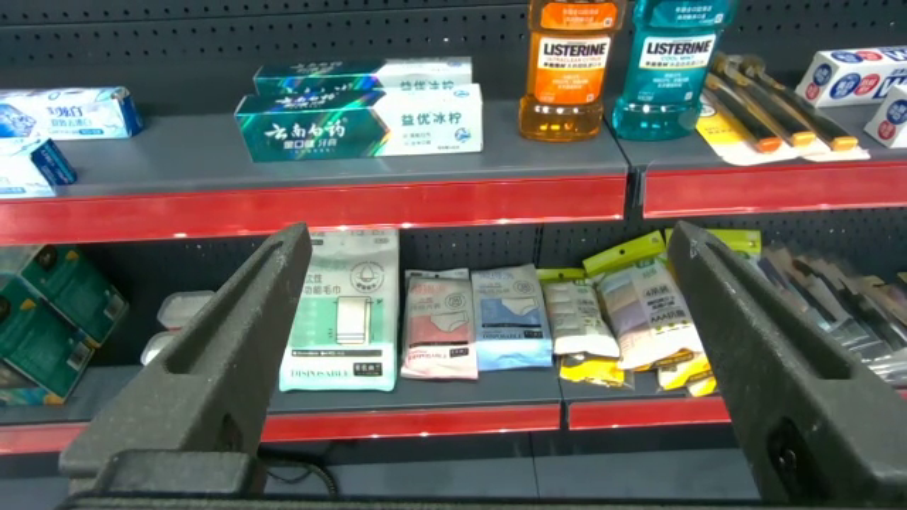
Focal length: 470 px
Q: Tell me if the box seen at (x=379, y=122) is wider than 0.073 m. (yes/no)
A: no
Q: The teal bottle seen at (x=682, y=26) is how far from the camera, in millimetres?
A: about 354 mm
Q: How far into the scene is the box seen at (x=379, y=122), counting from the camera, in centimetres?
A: about 39.5 cm
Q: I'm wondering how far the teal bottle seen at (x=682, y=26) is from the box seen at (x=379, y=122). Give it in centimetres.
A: about 24.7 cm
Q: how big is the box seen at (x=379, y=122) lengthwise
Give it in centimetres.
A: about 20.4 cm
